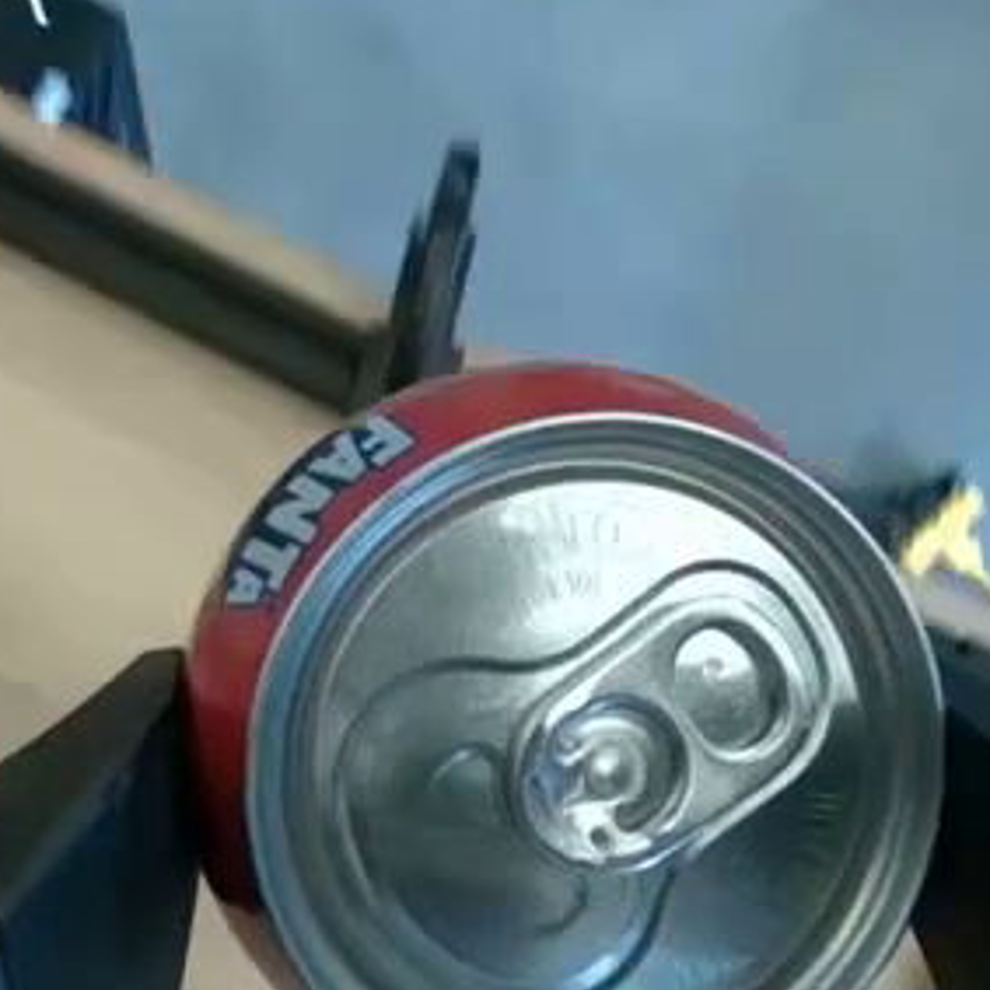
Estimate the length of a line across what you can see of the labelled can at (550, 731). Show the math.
Physical size ≈ 6.0 cm
Endpoints: (260, 505), (870, 980)
Apparent size = √((870 − 260)² + (980 − 505)²) = 773 px
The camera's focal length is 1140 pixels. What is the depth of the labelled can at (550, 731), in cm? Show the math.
Distance = focal length × physical size ÷ apparent size = 1140 × 6.0 ÷ 773 = 8.8 cm
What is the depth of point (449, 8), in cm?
120.5
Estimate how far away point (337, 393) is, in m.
0.297
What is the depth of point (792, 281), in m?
1.220
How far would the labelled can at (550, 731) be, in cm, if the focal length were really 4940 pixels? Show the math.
Distance = focal length × physical size ÷ apparent size = 4940 × 6.0 ÷ 773 = 38.3 cm
